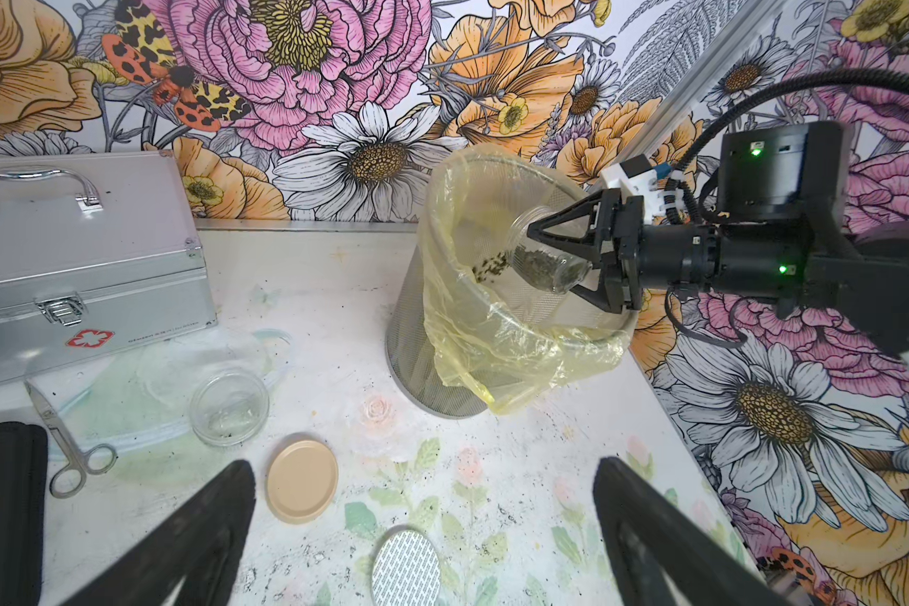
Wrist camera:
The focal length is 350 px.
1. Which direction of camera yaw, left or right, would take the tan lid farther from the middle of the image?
right
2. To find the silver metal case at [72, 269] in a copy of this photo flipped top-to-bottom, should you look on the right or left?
left
